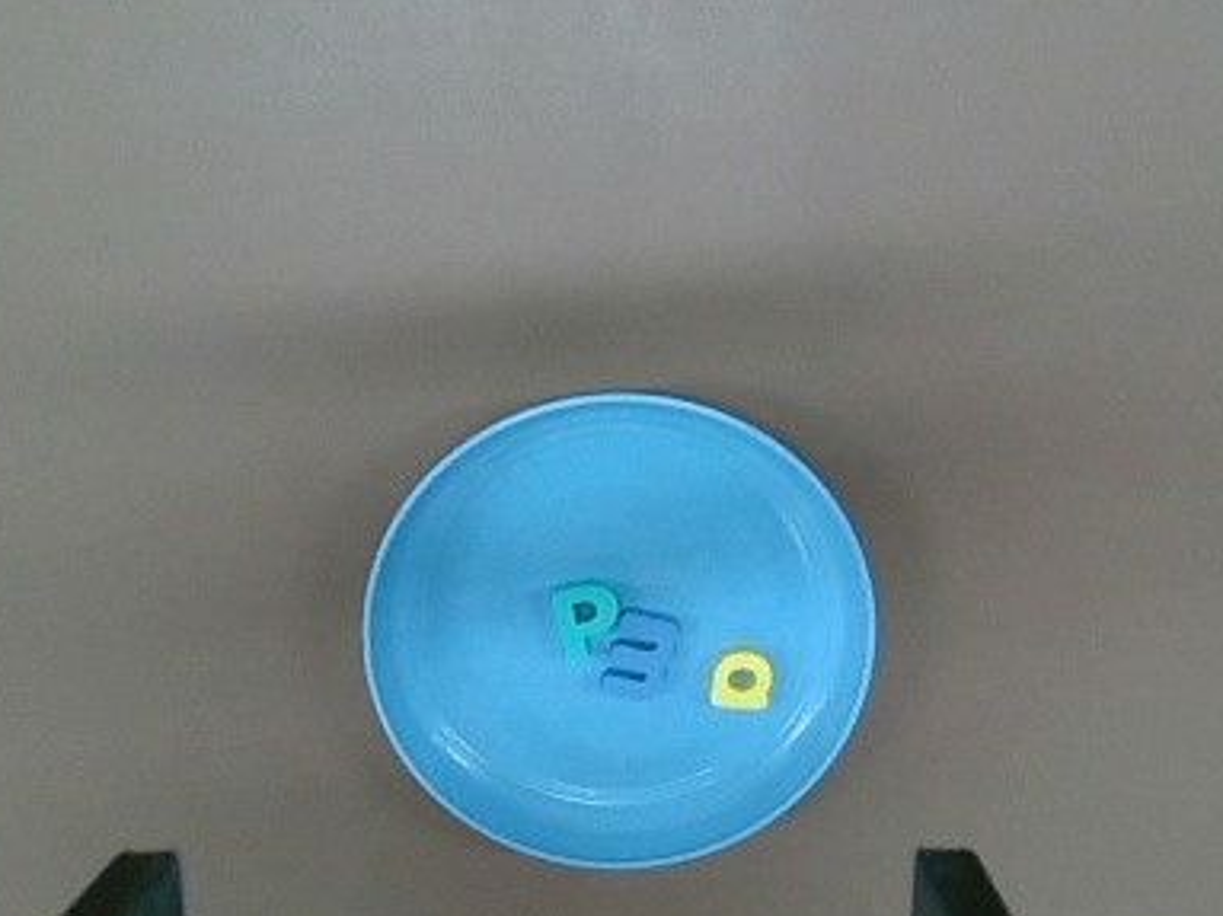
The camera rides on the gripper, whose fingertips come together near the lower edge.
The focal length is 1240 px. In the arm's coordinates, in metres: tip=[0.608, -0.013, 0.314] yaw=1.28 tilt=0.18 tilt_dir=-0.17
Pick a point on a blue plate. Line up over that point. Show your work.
Blue plate: at (477, 732)
Spot straight below the gripper: (581, 352)
Offset right in the picture ≈ -0.047 m
Offset up in the picture ≈ -0.153 m
Picture right, in the arm's axes = (cos(yaw), sin(yaw)) = (cos(1.28), sin(1.28)) = (0.287, 0.958)
Picture up, in the arm's axes = (-sin(yaw), cos(yaw)) = (-0.958, 0.287)
Move = offset right × picture right + offset up × picture up = -0.047 × (0.287, 0.958) + (-0.153) × (-0.958, 0.287) = (0.133, -0.089) m
New position = tip + move = (0.608, -0.013) + (0.133, -0.089) = (0.741, -0.102) m
Distance to move = √(0.133² + (-0.089)²) = 0.160 m
Lined up to begin with (within 0.02 m)? 0.160 ≥ 0.02, so no
